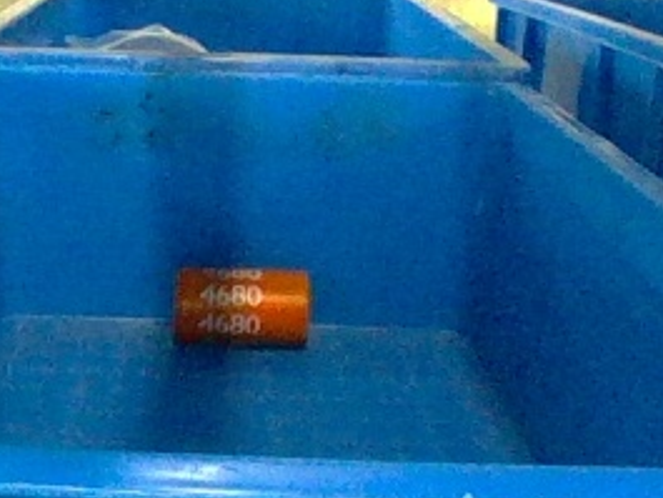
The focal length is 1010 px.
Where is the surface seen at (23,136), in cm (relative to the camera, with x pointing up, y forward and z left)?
(6.5, 56.5, 17.8)

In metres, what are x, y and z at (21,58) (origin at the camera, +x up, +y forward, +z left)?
(0.110, 0.561, 0.178)

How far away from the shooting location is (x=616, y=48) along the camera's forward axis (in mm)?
737

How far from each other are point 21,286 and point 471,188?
27.6 cm

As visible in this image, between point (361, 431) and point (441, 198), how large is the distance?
0.157 m

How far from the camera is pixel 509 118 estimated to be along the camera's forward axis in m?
0.574

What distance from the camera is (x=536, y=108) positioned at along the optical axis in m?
0.539

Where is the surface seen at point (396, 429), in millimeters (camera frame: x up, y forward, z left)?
(-94, 528, -33)

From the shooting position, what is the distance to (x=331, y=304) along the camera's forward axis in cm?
62.1

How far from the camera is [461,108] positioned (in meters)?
0.592

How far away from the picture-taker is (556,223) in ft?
1.602

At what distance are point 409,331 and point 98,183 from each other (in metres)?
0.210

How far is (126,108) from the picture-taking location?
569 mm

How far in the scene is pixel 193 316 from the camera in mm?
569

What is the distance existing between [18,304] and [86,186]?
86mm

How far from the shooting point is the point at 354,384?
1.864ft

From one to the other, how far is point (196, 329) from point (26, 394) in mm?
105
